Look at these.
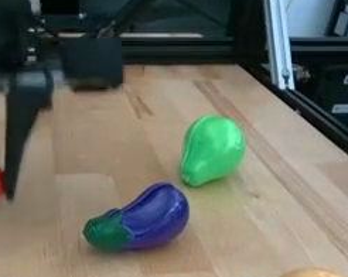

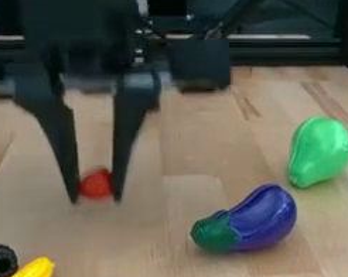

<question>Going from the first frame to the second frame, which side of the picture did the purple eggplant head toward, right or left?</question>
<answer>right</answer>
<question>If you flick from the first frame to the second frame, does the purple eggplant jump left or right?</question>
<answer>right</answer>
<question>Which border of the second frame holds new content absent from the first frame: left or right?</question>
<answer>left</answer>
